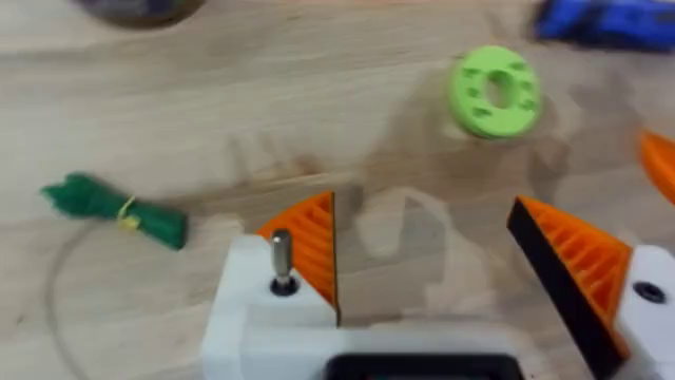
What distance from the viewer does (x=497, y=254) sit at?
0.37m

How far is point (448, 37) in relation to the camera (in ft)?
1.27

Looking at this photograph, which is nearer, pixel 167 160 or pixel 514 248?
pixel 167 160

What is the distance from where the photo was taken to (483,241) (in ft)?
1.22

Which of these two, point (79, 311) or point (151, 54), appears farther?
point (151, 54)

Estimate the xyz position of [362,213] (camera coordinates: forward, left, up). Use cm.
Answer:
(35.0, -2.5, -1.8)

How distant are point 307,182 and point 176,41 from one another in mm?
166

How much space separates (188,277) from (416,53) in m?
0.29

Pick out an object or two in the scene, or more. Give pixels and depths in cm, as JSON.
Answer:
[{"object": "light-green disc", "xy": [496, 89], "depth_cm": 38.9}, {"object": "dark-green vegetable", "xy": [111, 206], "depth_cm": 28.9}]

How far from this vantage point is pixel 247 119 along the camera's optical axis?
33.7cm

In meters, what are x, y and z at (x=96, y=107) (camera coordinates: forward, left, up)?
(0.314, 0.195, 0.071)

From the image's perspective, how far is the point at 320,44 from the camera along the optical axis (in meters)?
0.36

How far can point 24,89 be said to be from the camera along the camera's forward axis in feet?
1.00

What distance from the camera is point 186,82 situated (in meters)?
0.33

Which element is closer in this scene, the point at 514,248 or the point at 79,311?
the point at 79,311

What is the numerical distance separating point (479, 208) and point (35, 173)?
0.38 meters

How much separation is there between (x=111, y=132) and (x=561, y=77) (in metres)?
0.44

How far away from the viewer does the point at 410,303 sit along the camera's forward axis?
35.2 centimetres
